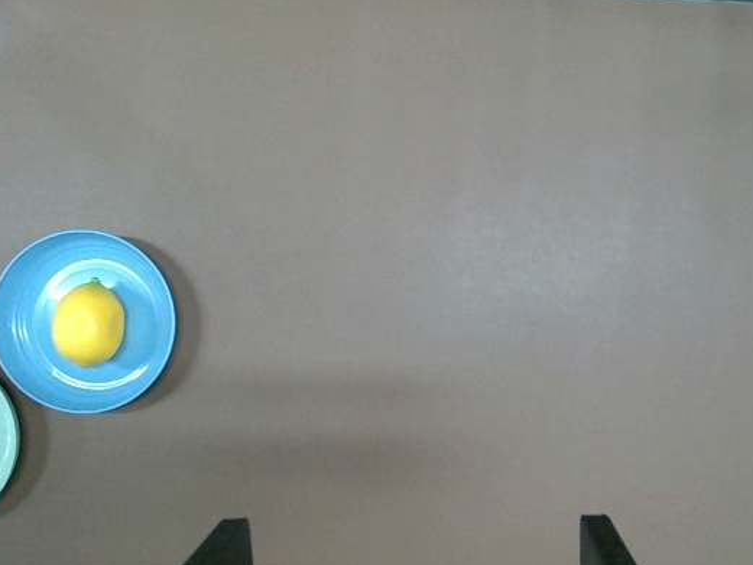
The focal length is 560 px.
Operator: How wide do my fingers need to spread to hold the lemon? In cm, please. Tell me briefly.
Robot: The estimated width of the lemon is 7.6 cm.
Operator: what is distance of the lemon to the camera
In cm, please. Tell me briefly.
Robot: The lemon sits 56.0 cm from the camera.
